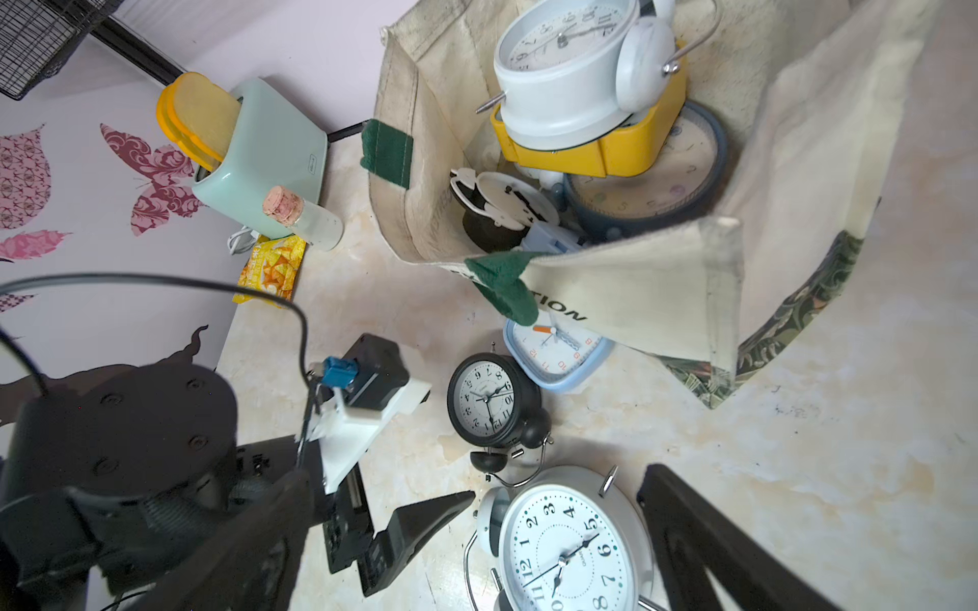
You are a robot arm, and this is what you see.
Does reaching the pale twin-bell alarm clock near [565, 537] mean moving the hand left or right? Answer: Going by the photo, right.
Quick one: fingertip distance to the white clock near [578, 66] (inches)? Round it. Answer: Distance is 9 inches.
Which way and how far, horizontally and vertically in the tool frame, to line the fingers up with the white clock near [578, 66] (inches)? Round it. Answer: It's 2 inches right and 4 inches up.
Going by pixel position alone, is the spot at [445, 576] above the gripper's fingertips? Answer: No.
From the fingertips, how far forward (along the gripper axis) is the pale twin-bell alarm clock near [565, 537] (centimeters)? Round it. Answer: Close to 10 centimeters.
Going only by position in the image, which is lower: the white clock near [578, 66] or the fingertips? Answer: The fingertips are lower in the image.
